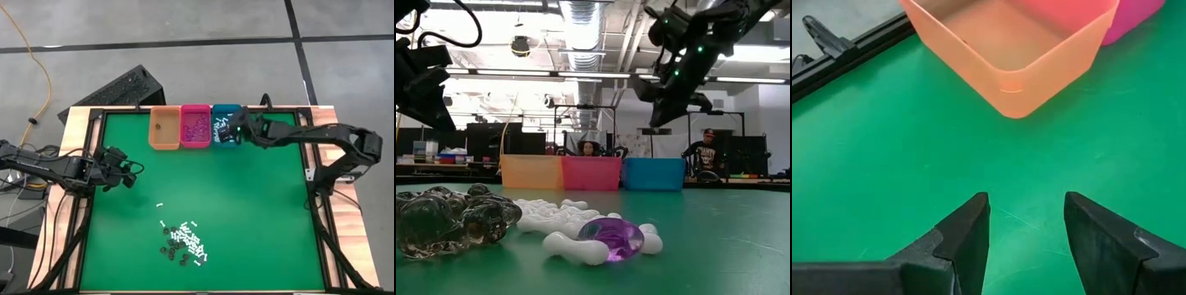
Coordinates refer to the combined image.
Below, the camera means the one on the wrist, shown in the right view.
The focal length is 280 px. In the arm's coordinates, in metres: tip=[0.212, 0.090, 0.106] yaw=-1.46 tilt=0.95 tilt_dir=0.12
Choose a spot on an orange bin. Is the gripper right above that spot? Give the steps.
Orange bin: at (1016, 42)
Spot straight below the gripper: (1017, 269)
Offset right in the image ~ 0.004 m
Offset up in the image ~ 0.236 m
Image right, in the arm's axes = (cos(yaw), sin(yaw)) = (cos(-1.46), sin(-1.46)) = (0.111, -0.994)
Image up, in the arm's axes = (-sin(yaw), cos(yaw)) = (0.994, 0.111)
Move = offset right * image right + offset up * image up = 0.004 * (0.111, -0.994) + 0.236 * (0.994, 0.111) = (0.235, 0.022) m
New position = tip + move = (0.212, 0.090) + (0.235, 0.022) = (0.447, 0.112) m
Distance to move = sqrt(0.235**2 + 0.022**2) = 0.236 m
Lined up (within 0.02 m)? 0.236 >= 0.02, so no
